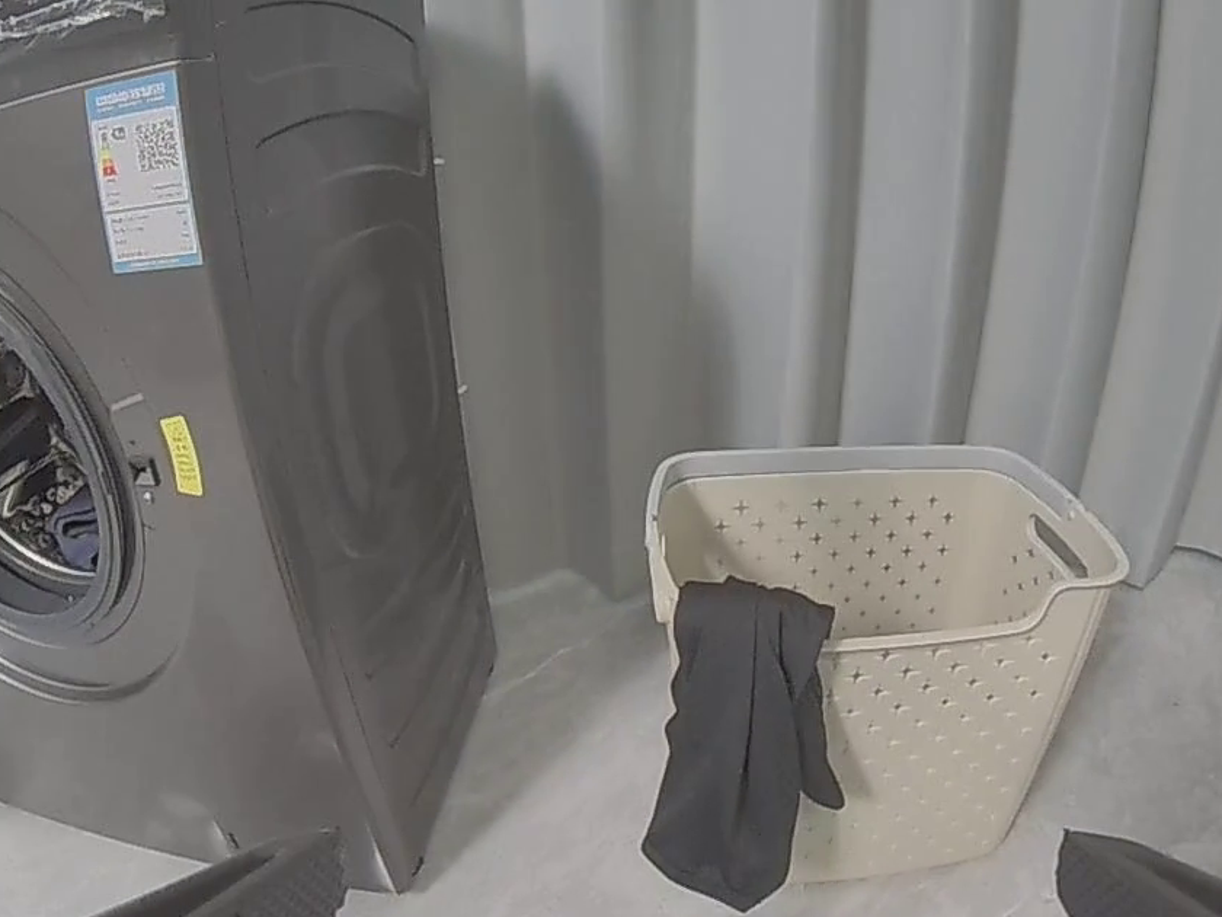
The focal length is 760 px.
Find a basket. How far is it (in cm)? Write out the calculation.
Location: (965, 575)
Edges: (884, 449), (899, 871)
Apparent span = √((899 - 884)² + (871 - 449)²) = 422 px
Actual span ≈ 41.3 cm
Distance from the camera = focal length · actual span / apparent span = 760 · 41.3 / 422 = 74.4 cm
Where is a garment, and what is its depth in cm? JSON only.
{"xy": [742, 699], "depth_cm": 48.2}
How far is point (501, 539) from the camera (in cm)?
106.0
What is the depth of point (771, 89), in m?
0.818
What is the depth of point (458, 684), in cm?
81.3
